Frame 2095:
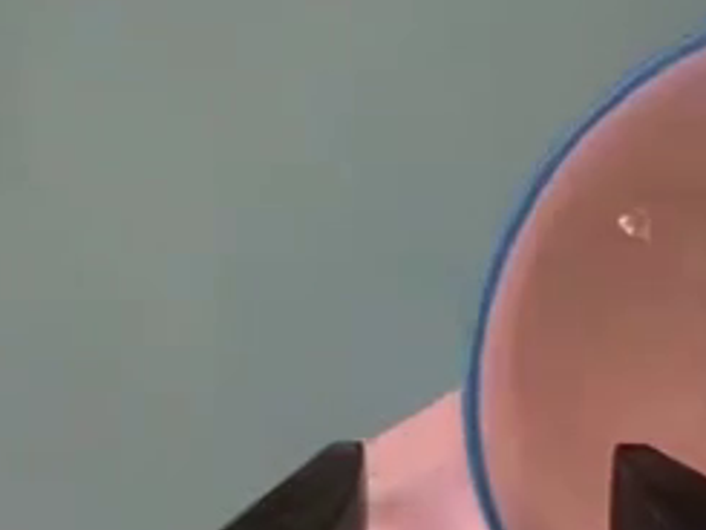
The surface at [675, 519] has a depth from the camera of 3.2 in.
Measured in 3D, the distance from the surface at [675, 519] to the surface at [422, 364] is 4.6 in.
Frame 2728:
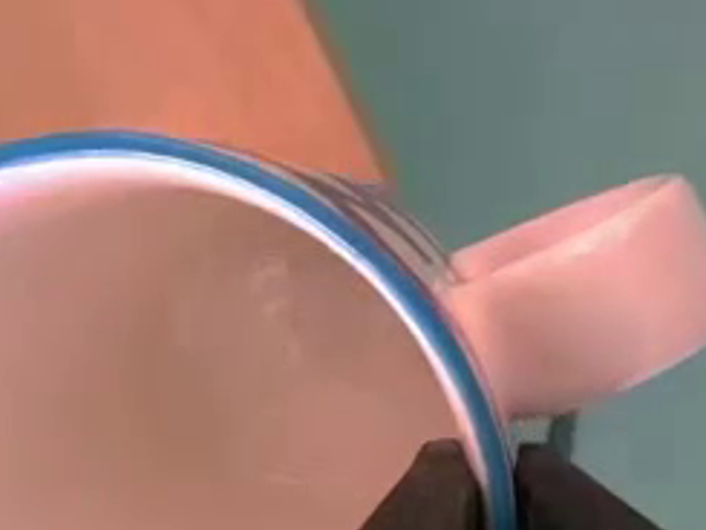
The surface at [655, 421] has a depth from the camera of 13.0 in.
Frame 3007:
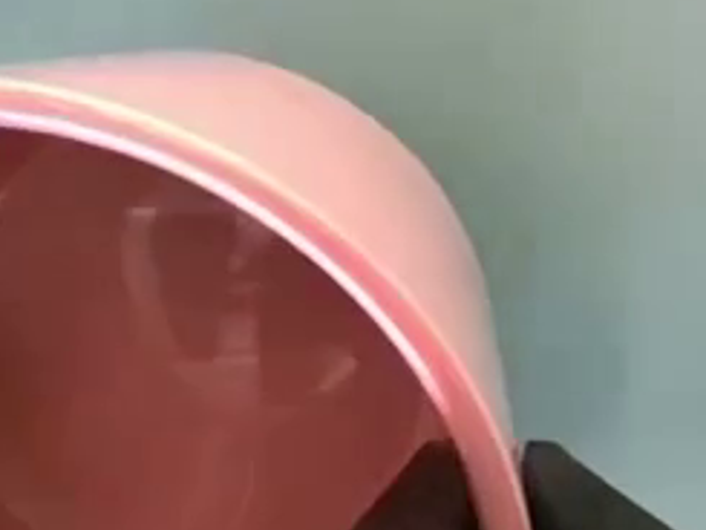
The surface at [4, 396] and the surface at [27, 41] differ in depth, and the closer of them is the surface at [4, 396].
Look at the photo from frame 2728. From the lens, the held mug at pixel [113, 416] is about 5.5 in away.
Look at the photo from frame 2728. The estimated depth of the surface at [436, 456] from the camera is 3.9 in.
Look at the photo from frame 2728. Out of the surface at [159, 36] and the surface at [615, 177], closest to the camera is the surface at [159, 36].
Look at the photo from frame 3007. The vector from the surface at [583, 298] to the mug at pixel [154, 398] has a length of 3.0 in.
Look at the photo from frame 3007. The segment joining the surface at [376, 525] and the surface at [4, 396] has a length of 3.4 in.
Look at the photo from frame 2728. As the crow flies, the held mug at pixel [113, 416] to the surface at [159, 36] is 3.8 in.
